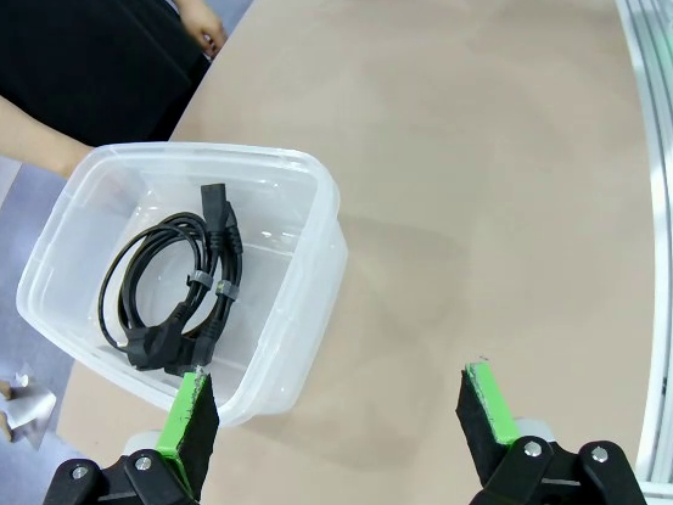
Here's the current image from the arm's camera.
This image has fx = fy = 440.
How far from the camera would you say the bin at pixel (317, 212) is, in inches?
Looks like 12.1 inches.

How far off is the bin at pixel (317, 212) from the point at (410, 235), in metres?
Just about 0.125 metres.

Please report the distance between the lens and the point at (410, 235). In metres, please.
Approximately 0.402 metres.

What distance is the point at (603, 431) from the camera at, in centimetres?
I'd say 27.7 centimetres.

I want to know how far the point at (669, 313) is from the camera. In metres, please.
0.415 metres.

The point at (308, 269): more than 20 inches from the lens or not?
No

